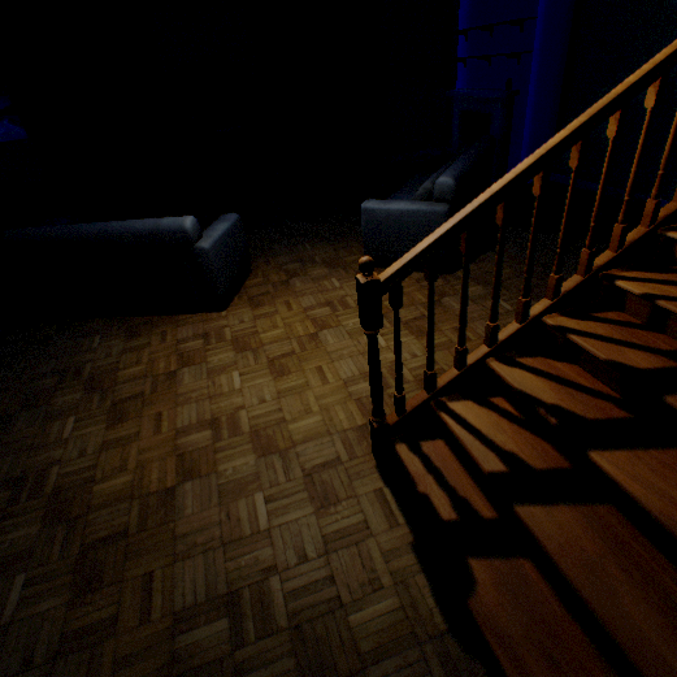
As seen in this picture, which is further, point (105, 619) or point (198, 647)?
point (105, 619)

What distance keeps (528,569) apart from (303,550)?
1.05 m

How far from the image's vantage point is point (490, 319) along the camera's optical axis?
2254 millimetres

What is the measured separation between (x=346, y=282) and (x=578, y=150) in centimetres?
292

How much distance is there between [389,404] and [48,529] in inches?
85.5

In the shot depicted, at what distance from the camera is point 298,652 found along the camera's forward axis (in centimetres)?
179

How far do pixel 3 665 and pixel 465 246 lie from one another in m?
2.79

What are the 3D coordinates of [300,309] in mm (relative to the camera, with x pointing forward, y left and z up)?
(4200, 382, 296)

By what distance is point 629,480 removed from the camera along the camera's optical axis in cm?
166

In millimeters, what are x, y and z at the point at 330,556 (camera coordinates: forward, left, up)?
(2103, 39, -1082)

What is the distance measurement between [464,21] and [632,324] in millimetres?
7287

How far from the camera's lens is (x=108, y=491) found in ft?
8.49

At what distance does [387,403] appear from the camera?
2955mm

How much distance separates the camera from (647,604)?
1469mm

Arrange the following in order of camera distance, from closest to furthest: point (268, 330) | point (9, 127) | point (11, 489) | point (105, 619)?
point (105, 619), point (11, 489), point (268, 330), point (9, 127)

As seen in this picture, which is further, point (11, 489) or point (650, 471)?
point (11, 489)

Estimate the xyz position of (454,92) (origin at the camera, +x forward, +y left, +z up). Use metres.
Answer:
(7.26, -2.06, 4.38)

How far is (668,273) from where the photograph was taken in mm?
2220

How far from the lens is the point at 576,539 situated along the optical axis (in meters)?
1.67

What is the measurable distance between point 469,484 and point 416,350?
1.44 meters

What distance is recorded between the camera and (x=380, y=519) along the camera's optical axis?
2240 mm

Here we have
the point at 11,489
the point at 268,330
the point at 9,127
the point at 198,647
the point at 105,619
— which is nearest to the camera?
the point at 198,647

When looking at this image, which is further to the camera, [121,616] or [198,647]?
[121,616]
